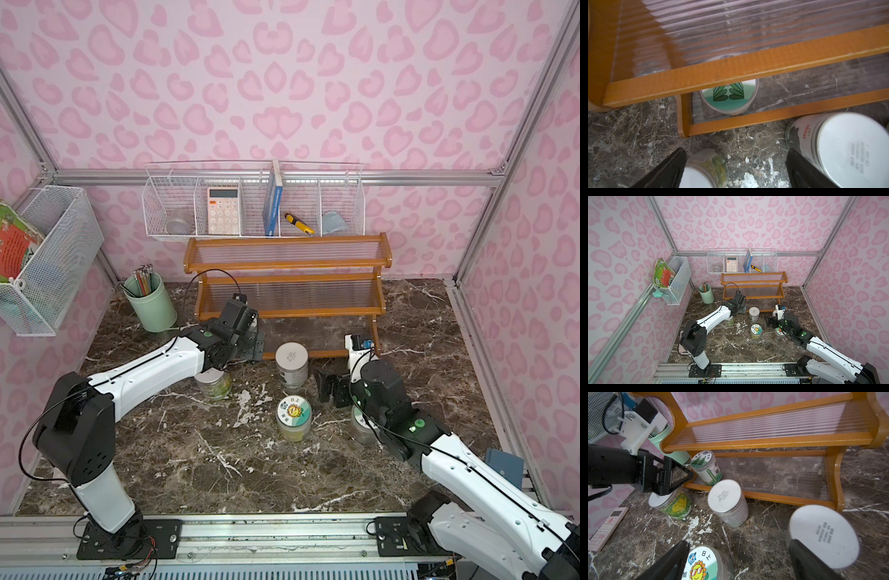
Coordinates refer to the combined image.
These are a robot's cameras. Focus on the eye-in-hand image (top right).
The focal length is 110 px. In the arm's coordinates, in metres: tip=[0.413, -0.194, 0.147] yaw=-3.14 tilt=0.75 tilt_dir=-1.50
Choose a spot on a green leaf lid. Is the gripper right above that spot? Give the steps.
Green leaf lid: pixel (729, 95)
Going straight down, the gripper lands at: (739, 137)
Error right in the picture ≈ -0.009 m
Error up in the picture ≈ 0.058 m
Picture right, in the arm's axes = (cos(yaw), sin(yaw)) = (cos(-3.14), sin(-3.14)) = (-1.000, -0.002)
Picture up, in the arm's axes = (-sin(yaw), cos(yaw)) = (0.002, -1.000)
Move = error right × picture right + error up × picture up = -0.009 × (-1.000, -0.002) + 0.058 × (0.002, -1.000) = (0.009, -0.058) m
New position = tip + move = (0.413, -0.194) + (0.009, -0.058) = (0.422, -0.252) m
Length of the move = √(0.009² + (-0.058)²) = 0.059 m
Lined up (within 0.02 m)? 0.059 ≥ 0.02, so no
